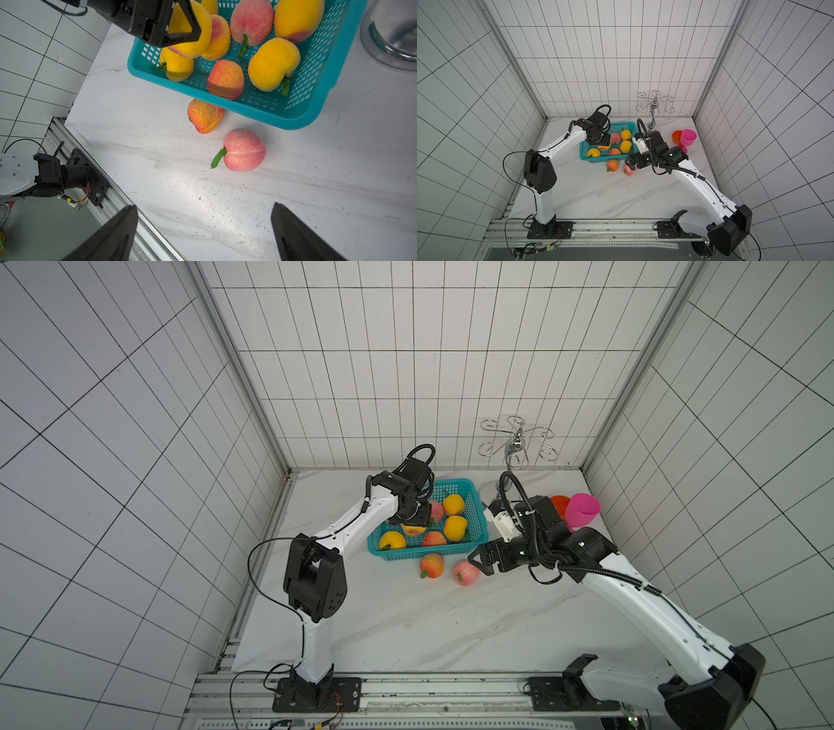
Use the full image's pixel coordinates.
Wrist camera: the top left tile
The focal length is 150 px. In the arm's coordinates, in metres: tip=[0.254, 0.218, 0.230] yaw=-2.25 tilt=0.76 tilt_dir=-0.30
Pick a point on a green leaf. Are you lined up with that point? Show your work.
Green leaf: at (218, 158)
Where the gripper would land if lowered vertically: (239, 183)
Error right in the picture ≈ -0.025 m
Error up in the picture ≈ 0.041 m
Picture right, in the arm's axes = (cos(yaw), sin(yaw)) = (cos(-2.25), sin(-2.25)) = (-0.628, -0.778)
Picture up, in the arm's axes = (-sin(yaw), cos(yaw)) = (0.778, -0.628)
Move = error right × picture right + error up × picture up = -0.025 × (-0.628, -0.778) + 0.041 × (0.778, -0.628) = (0.048, -0.006) m
Target = tip + move = (0.254, 0.218) + (0.048, -0.006) = (0.302, 0.212) m
Distance to move = √(0.048² + (-0.006)²) = 0.048 m
Lined up (within 0.02 m)? 0.048 ≥ 0.02, so no
